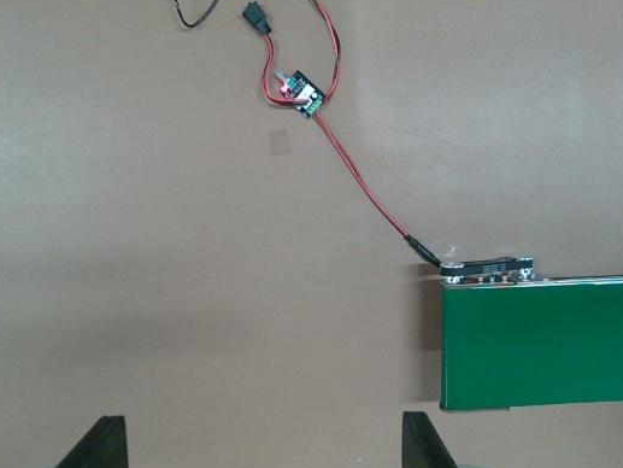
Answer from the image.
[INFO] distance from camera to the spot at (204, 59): 56.4 cm
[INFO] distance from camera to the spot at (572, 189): 61.0 cm
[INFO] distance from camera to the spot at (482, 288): 54.6 cm
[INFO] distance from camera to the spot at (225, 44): 56.4 cm
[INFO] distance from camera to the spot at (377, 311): 61.2 cm
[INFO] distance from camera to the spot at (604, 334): 55.8 cm
